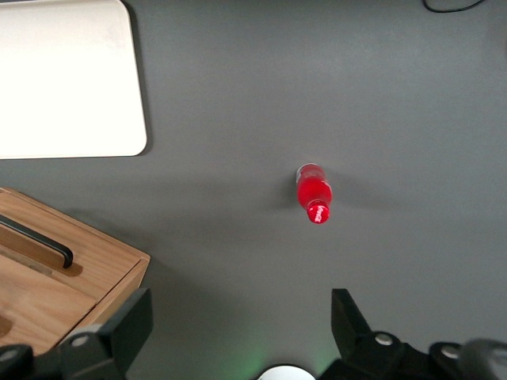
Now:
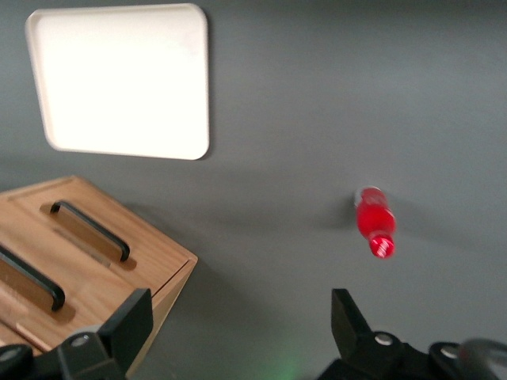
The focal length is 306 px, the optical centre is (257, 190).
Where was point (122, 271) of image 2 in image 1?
[66, 277]
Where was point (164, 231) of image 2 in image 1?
[111, 234]
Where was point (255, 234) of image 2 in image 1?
[205, 224]
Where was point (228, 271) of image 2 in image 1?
[183, 266]
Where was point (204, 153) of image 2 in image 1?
[144, 147]
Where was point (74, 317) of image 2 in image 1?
[10, 330]
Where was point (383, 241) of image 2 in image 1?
[319, 207]
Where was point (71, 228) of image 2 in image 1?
[3, 240]
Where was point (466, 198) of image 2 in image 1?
[395, 164]
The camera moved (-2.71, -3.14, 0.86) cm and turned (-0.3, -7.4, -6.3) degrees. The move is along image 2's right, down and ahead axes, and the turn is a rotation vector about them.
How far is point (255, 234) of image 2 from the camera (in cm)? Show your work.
In image 1: (205, 224)
Lens distortion: small
Corrected for the turn = (205, 224) rotated by (0.3, 7.4, 6.3) degrees = (242, 218)
Disparity in y = 218 − 234 = -16 px
Pixels from centre = 218 − 190 = 28 px
Depth = (focal length × move down − pixels from centre × move ahead) / disparity = (306 × (-3.14) − 28 × 0.86) / (-16) = (-960.84 − 24.08) / (-16) = -984.92 / (-16) = 61.6 cm
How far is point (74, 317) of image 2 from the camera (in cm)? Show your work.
In image 1: (10, 330)
Lens distortion: small
Corrected for the turn = (10, 330) rotated by (0.3, 7.4, 6.3) degrees = (58, 292)
Disparity in y = 292 − 317 = -25 px
Pixels from centre = 292 − 190 = 102 px
Depth = (focal length × move down − pixels from centre × move ahead) / disparity = (306 × (-3.14) − 102 × 0.86) / (-25) = (-960.84 − 87.72) / (-25) = -1048.56 / (-25) = 41.9 cm
